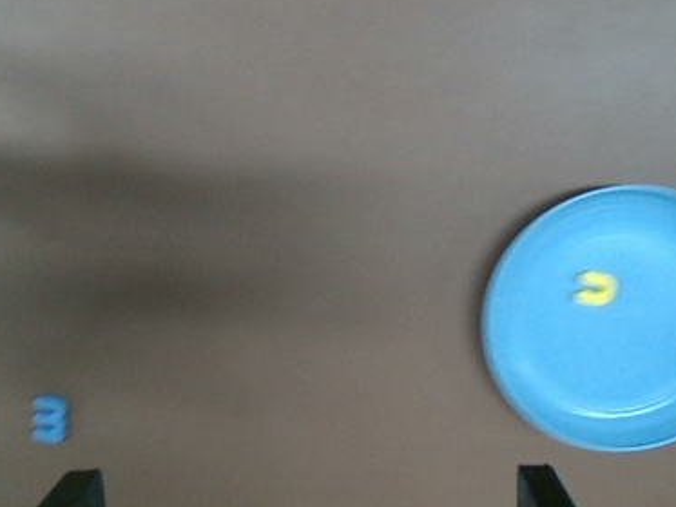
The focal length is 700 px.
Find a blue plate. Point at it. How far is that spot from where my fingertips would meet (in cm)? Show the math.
Where the fingertips would meet: at (313, 477), depth ≈ 16.4 cm
Blue plate: at (631, 310), depth ≈ 51.5 cm
Forward = object depth - fingertip depth = 51.5 - 16.4 = 35.1 cm
Right of the fingertips ≈ 21.1 cm
Down from the fingertips ≈ 0.6 cm
Distance = sqrt(forward^2 + right^2 + down^2) = sqrt(35.1^2 + 21.1^2 + 0.6^2) = 41.0 cm
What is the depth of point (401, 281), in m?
0.53
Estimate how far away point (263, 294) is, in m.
0.54
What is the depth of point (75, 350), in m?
0.56
